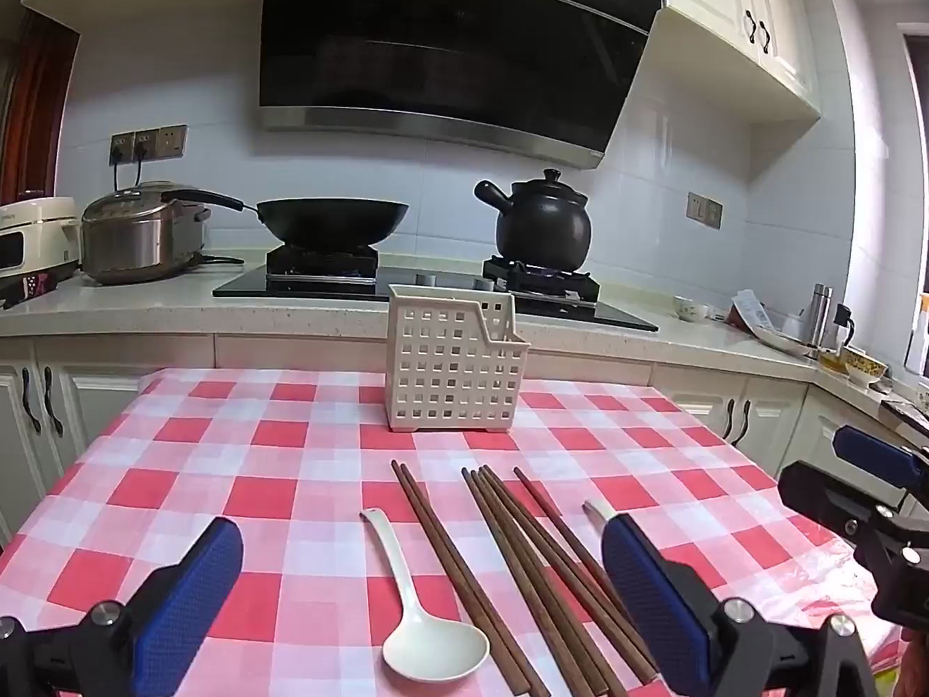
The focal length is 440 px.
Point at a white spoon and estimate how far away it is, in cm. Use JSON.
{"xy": [425, 626], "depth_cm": 22.7}
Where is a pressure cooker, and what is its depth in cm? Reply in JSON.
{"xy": [140, 236], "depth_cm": 68.5}
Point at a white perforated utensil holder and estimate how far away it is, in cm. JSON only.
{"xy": [453, 366], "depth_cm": 45.1}
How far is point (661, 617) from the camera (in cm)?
7.2
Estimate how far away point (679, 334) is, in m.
0.77
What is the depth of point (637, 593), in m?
0.08
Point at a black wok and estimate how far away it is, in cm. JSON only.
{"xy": [330, 218], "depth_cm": 71.3}
